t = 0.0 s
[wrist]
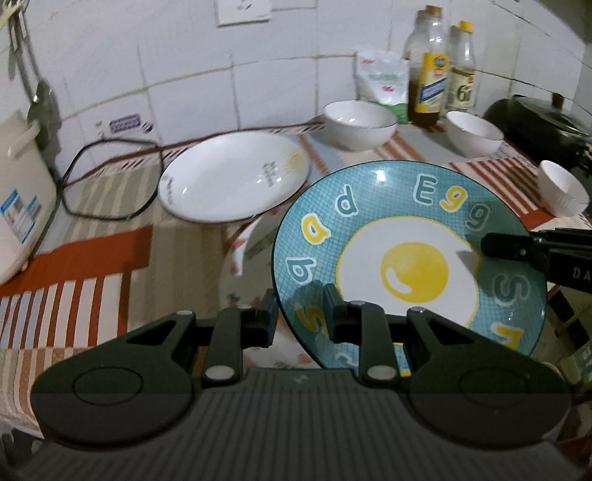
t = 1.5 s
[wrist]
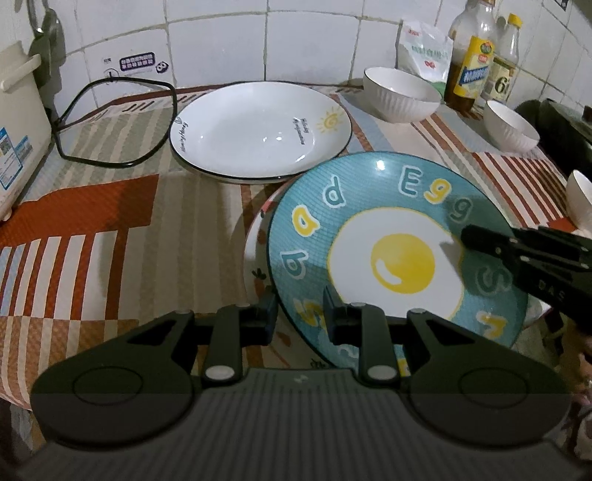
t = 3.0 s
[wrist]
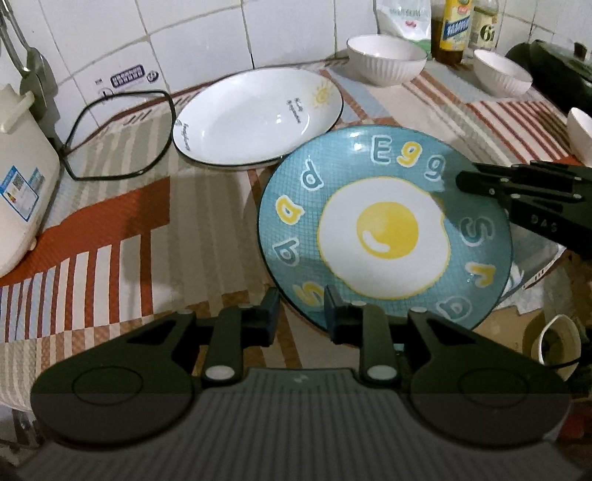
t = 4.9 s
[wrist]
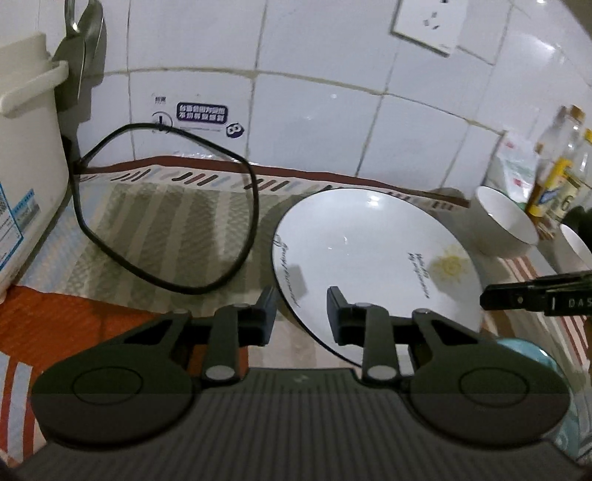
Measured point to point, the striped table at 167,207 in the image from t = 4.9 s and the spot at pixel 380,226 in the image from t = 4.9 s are 8.9 inches apart.
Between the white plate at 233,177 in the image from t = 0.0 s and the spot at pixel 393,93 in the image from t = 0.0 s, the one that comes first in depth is the white plate at 233,177 in the image from t = 0.0 s.
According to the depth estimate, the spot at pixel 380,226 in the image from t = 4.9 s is 11.3 inches from the camera.
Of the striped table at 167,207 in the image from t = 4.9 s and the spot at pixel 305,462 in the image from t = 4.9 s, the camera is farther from the striped table at 167,207 in the image from t = 4.9 s.
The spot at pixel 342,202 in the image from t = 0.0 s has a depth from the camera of 8.4 inches.
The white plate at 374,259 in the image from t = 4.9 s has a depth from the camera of 10.3 inches.
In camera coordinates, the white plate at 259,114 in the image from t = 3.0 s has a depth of 12.9 inches.
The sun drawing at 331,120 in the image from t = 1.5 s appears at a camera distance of 12.4 inches.
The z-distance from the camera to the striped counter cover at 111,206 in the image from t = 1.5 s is 9.4 inches.
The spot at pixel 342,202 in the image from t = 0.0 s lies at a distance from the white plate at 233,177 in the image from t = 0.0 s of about 8.2 inches.
